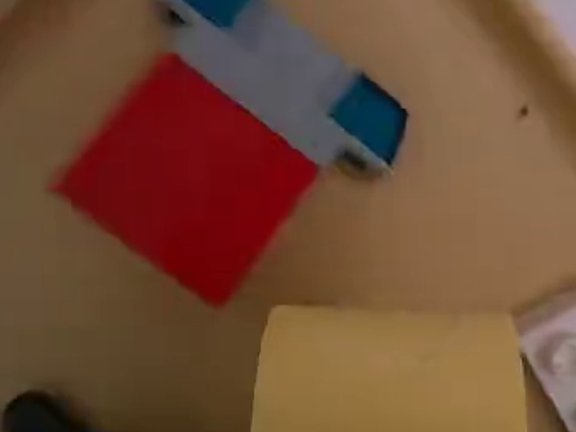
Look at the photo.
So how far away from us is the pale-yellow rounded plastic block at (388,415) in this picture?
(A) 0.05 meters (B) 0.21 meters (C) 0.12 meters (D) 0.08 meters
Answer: (D) 0.08 meters
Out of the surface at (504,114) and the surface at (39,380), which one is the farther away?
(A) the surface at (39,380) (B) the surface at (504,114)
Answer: (A) the surface at (39,380)
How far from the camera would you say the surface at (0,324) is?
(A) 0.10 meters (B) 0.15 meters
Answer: (B) 0.15 meters
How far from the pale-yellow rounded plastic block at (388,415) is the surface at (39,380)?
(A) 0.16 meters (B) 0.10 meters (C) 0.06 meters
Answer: (B) 0.10 meters
